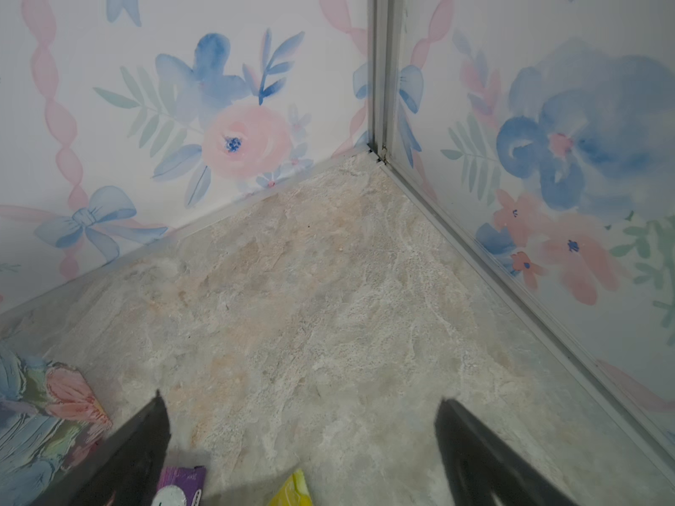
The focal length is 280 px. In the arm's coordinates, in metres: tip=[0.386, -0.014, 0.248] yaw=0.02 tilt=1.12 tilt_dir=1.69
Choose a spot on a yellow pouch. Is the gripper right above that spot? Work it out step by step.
Yellow pouch: at (292, 487)
Going straight down, the gripper lands at: (347, 456)
Gap right in the picture ≈ -0.052 m
Gap up in the picture ≈ -0.022 m
Picture right, in the arm's axes = (cos(yaw), sin(yaw)) = (cos(0.02), sin(0.02)) = (1.000, 0.020)
Picture up, in the arm's axes = (-sin(yaw), cos(yaw)) = (-0.020, 1.000)
Move = gap right · picture right + gap up · picture up = -0.052 · (1.000, 0.020) + (-0.022) · (-0.020, 1.000) = (-0.052, -0.023) m
Target = tip + move = (0.386, -0.014) + (-0.052, -0.023) = (0.334, -0.037) m
Length of the move = √((-0.052)² + (-0.023)²) = 0.057 m
Lined up (within 0.02 m)? 0.057 ≥ 0.02, so no
